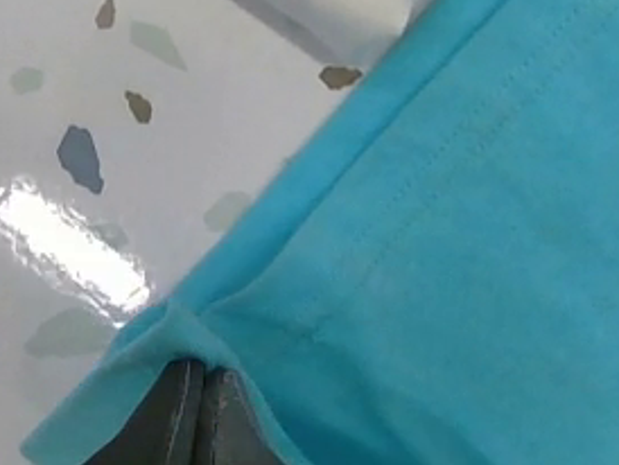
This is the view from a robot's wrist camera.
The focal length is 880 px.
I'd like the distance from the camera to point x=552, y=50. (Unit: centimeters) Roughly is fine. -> 19
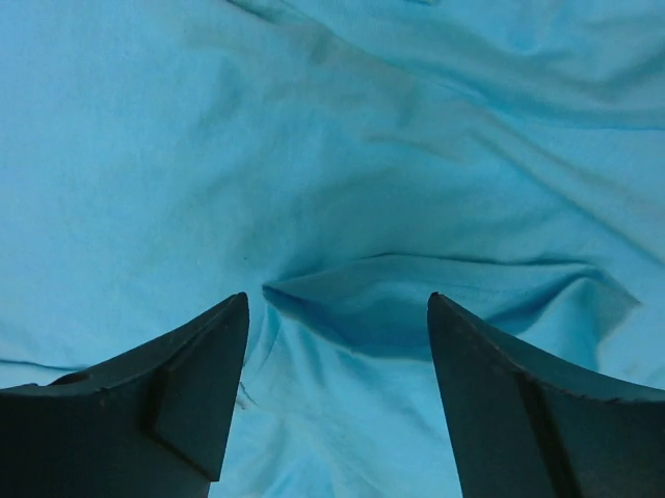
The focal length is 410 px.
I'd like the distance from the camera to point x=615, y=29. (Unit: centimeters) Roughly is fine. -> 14
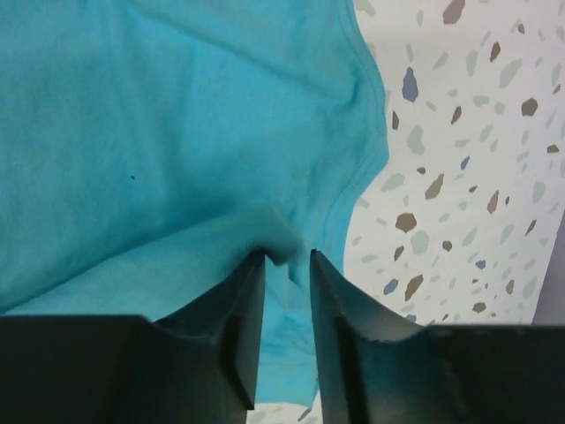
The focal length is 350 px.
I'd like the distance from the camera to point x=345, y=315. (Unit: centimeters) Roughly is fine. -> 8
